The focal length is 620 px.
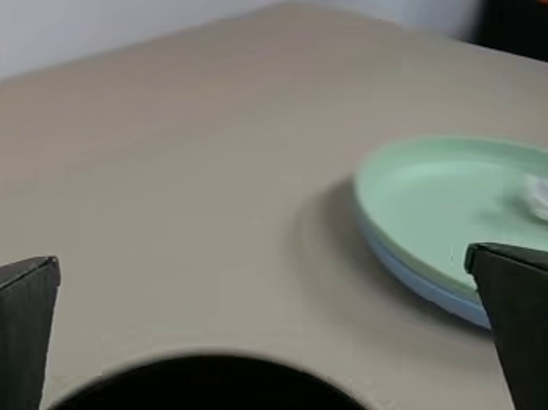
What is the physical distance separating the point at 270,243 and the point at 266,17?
47.2 centimetres

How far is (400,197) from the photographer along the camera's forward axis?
1.307ft

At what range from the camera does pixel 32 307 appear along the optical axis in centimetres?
8.7

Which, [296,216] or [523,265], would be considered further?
[296,216]

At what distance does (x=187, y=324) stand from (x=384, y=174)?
6.90 inches

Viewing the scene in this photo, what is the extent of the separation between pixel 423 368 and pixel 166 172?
8.86 inches

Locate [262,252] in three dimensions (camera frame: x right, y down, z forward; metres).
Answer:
(-0.008, 0.028, 0.363)

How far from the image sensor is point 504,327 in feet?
0.316

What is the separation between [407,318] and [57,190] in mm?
239

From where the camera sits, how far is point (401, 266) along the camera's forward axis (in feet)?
1.089

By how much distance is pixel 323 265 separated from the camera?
14.07 inches

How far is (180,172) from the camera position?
17.17 inches

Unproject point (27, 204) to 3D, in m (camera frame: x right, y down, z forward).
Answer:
(-0.161, 0.000, 0.388)

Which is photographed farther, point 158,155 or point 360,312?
point 158,155

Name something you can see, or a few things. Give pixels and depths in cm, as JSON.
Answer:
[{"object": "light blue plate", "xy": [421, 287], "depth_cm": 32.7}]

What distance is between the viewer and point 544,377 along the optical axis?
0.086 metres

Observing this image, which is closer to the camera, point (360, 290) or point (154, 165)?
point (360, 290)

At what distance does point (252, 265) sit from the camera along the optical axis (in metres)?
0.353
